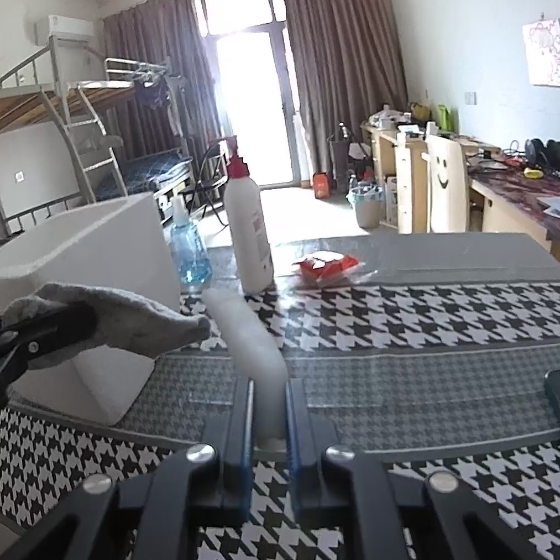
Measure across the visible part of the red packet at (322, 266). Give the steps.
True size ≈ 7.9 cm
Endpoints: (298, 268), (359, 264)
Apparent size = √((359 - 298)² + (268 - 264)²) = 61 px
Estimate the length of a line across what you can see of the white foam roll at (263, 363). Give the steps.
True size ≈ 1.7 cm
Endpoints: (240, 372), (282, 357)
Apparent size = √((282 - 240)² + (372 - 357)²) = 45 px
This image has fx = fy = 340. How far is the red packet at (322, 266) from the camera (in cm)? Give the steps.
Depth = focal length × true size / apparent size = 340 × 7.9 / 61 = 44.0 cm
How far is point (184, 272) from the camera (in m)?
0.49
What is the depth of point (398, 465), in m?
0.20
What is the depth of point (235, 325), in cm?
15.3
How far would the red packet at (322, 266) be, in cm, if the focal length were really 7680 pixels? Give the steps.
Depth = focal length × true size / apparent size = 7680 × 7.9 / 61 = 994.6 cm
